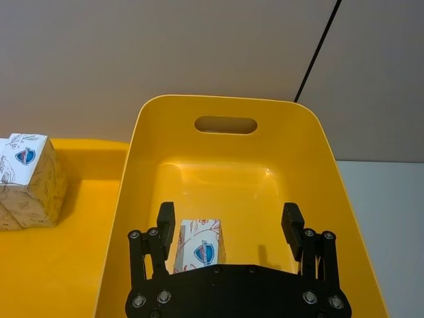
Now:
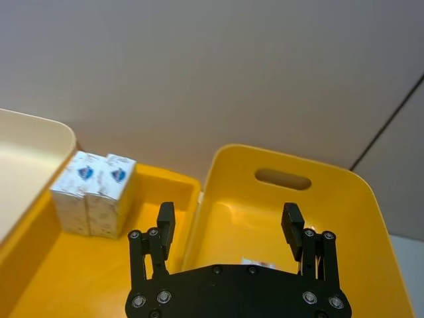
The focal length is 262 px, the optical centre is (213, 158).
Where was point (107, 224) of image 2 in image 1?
[34, 213]
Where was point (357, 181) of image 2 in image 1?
[302, 113]
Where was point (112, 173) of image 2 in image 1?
[17, 155]
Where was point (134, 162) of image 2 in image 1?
[44, 138]
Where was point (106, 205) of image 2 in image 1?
[17, 193]
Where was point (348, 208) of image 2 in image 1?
[298, 143]
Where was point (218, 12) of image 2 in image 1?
out of view
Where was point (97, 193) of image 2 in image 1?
[1, 182]
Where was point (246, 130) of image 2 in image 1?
[170, 77]
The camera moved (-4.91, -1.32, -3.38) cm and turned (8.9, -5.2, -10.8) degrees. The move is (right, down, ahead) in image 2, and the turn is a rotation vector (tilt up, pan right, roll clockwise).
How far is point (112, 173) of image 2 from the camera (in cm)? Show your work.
Match in image 1: (17, 155)
Lens distortion: small
With the camera's turn undone = (17, 155) rotated by (-8.9, 5.2, 10.8) degrees = (52, 162)
Disparity in x = 52 - 112 = -60 px
Pixels from centre = 52 - 213 = -161 px
Depth = (focal length * move right - pixels from centre * move ahead) / disparity = (262 * (-4.91) - (-161) * (-3.38)) / (-60) = (-1286.42 - 544.18) / (-60) = -1830.6 / (-60) = 30.5 cm
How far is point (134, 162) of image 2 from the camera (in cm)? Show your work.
Match in image 1: (44, 138)
Lens distortion: small
With the camera's turn undone = (44, 138) rotated by (-8.9, 5.2, 10.8) degrees = (80, 151)
Disparity in x = 80 - 134 = -54 px
Pixels from centre = 80 - 213 = -133 px
Depth = (focal length * move right - pixels from centre * move ahead) / disparity = (262 * (-4.91) - (-133) * (-3.38)) / (-54) = (-1286.42 - 449.54) / (-54) = -1735.96 / (-54) = 32.1 cm
